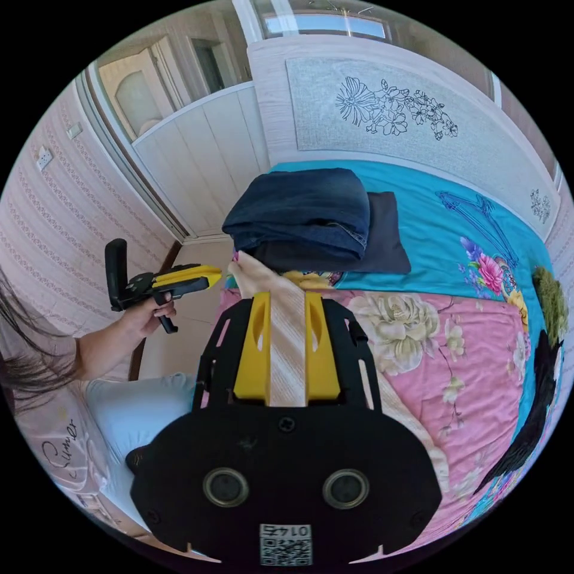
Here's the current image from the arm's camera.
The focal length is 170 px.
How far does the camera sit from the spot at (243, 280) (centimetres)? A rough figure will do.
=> 45 centimetres
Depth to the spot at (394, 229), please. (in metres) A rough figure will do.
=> 0.45 metres
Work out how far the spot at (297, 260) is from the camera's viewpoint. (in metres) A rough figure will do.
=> 0.45 metres
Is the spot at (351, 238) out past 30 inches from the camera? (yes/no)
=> no
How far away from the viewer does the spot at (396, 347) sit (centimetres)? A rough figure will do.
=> 34 centimetres
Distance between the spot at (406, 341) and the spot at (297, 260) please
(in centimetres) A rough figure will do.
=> 35 centimetres
